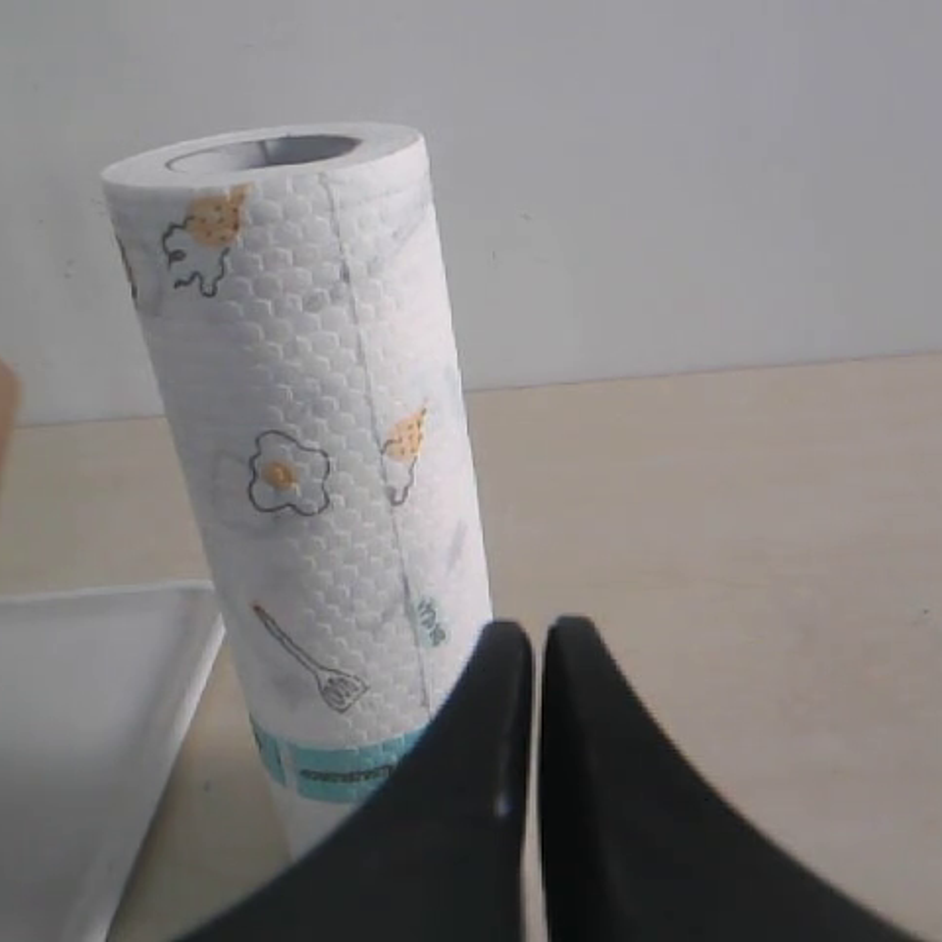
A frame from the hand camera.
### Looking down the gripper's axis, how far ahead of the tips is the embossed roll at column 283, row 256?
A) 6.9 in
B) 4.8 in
B

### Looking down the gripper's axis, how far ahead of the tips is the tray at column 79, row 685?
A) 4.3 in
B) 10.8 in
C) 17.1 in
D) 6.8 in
B

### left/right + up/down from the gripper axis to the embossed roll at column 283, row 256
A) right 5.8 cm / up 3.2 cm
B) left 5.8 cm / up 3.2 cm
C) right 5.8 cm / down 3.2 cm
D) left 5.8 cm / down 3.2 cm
B

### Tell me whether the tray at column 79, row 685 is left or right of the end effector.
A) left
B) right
A

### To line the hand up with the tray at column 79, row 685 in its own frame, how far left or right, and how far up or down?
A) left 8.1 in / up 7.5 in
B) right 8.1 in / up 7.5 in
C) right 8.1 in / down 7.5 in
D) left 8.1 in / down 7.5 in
D

